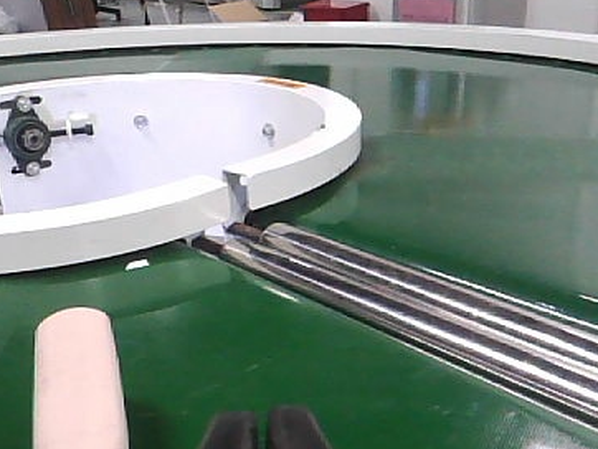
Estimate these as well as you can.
What is the depth separation between the surface at (28, 344) and the surface at (118, 268), the farther of the two?
A. 11 cm B. 17 cm

A. 11 cm

Is it the surface at (161, 261) or the surface at (554, 37) that's farther from the camera?
A. the surface at (554, 37) B. the surface at (161, 261)

A. the surface at (554, 37)

Calculate the distance from the surface at (466, 131) to the surface at (443, 330).
A. 50 cm B. 14 cm C. 26 cm D. 95 cm

A. 50 cm

Is the camera more than 46 cm away from the surface at (128, 142)?
A. No B. Yes

B. Yes

Work out how far the surface at (161, 261) is from the surface at (118, 268).
A. 5 cm B. 1 cm C. 3 cm D. 2 cm

C. 3 cm

